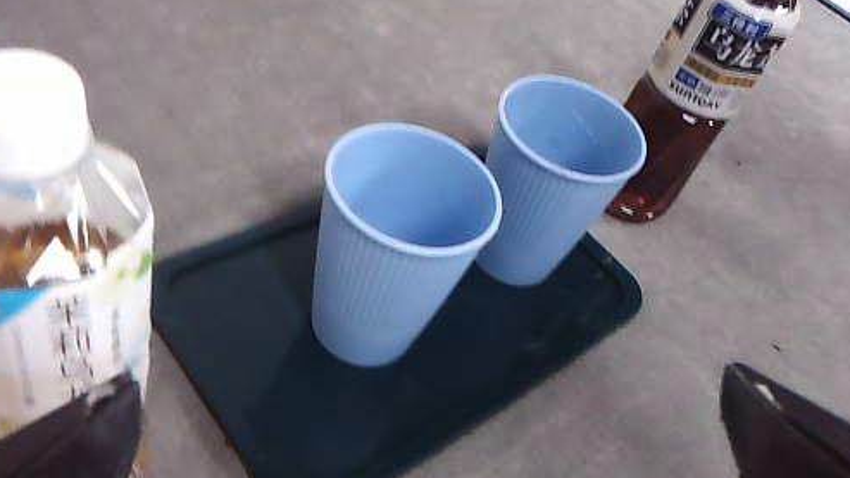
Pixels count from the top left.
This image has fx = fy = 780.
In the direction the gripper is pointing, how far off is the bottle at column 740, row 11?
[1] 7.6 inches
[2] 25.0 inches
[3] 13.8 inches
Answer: 3
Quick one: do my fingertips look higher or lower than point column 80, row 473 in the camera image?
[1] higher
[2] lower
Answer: 1
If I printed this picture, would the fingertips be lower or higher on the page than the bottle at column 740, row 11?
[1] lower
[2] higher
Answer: 1
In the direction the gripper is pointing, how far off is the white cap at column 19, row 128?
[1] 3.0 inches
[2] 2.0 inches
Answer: 1
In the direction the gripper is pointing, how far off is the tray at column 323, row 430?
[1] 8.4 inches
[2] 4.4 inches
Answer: 1
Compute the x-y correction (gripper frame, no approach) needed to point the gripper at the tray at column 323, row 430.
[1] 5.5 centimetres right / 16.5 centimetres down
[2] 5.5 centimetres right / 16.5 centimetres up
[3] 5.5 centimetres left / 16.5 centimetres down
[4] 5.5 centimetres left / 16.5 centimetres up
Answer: 3
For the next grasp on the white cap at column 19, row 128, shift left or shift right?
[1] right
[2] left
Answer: 2
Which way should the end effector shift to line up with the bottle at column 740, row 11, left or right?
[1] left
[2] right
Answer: 2
